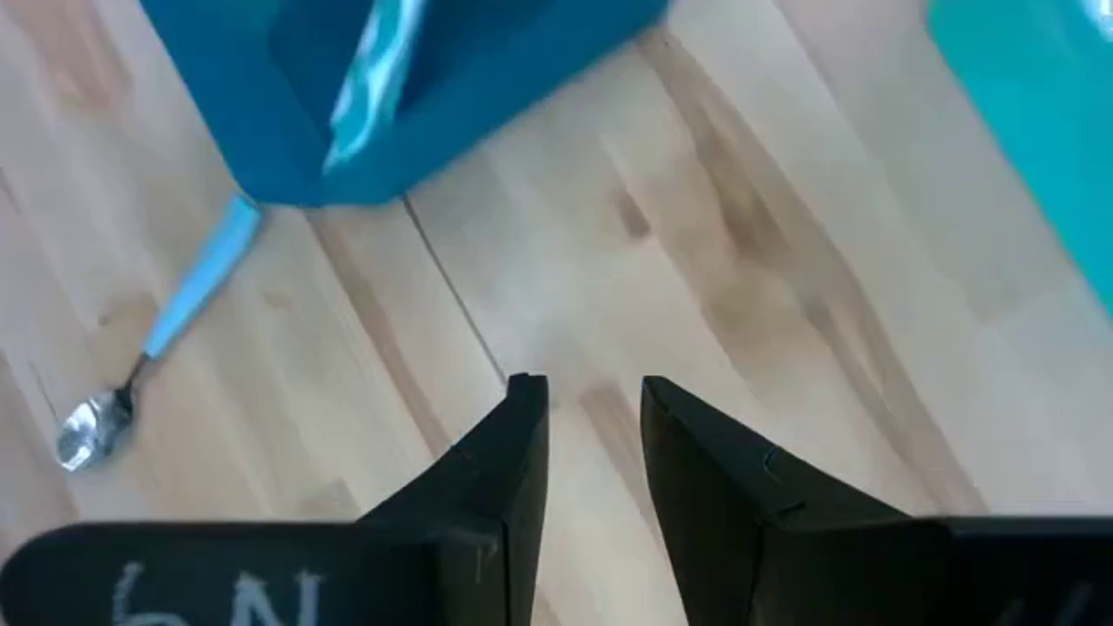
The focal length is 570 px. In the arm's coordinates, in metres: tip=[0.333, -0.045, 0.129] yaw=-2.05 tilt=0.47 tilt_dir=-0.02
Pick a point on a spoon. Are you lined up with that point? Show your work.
Spoon: at (98, 423)
Where the gripper would land: (646, 373)
Offset right in the image ~ -0.255 m
Offset up in the image ~ -0.027 m
Image right, in the arm's axes = (cos(yaw), sin(yaw)) = (cos(-2.05), sin(-2.05)) = (-0.461, -0.887)
Image up, in the arm's axes = (-sin(yaw), cos(yaw)) = (0.887, -0.461)
Move = offset right * image right + offset up * image up = -0.255 * (-0.461, -0.887) + (-0.027) * (0.887, -0.461) = (0.094, 0.239) m
New position = tip + move = (0.333, -0.045) + (0.094, 0.239) = (0.427, 0.194) m
Length of the move = sqrt(0.094**2 + 0.239**2) = 0.257 m
Lined up (within 0.02 m)? 0.257 >= 0.02, so no
